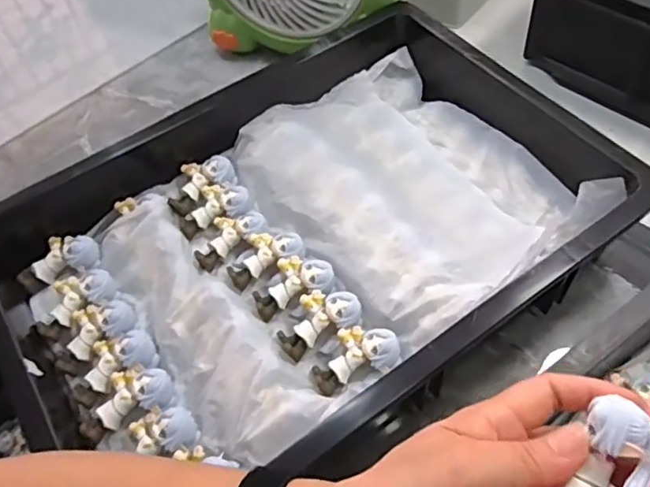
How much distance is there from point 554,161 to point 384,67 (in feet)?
0.625

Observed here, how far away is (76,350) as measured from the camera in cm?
43.9

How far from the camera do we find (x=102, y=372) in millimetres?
422

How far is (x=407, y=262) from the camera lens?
429mm

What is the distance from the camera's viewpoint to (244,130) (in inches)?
20.72

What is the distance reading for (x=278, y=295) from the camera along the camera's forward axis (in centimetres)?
43.1

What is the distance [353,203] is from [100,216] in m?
0.221

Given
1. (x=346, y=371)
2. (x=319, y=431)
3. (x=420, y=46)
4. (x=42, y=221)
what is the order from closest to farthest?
(x=319, y=431)
(x=346, y=371)
(x=42, y=221)
(x=420, y=46)

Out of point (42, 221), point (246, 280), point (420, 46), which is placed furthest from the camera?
point (420, 46)

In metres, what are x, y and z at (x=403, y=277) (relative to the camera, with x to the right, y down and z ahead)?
(0.057, 0.025, 0.425)

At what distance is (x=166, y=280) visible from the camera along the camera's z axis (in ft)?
1.476

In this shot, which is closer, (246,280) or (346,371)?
(346,371)

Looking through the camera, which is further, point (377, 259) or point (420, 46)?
point (420, 46)

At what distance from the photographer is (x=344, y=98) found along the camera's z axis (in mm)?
566

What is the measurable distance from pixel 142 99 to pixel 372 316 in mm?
410

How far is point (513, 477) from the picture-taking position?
0.756 ft

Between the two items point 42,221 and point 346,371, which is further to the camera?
point 42,221

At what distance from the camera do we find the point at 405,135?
0.538 metres

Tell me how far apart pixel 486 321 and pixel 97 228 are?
0.338 m

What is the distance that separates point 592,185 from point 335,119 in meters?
0.237

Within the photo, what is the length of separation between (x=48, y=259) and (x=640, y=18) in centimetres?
52.9

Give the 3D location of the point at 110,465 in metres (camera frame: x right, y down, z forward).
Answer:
(-0.105, 0.109, 0.292)

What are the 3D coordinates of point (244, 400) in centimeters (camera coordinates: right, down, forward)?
(-5.3, 10.4, 39.1)
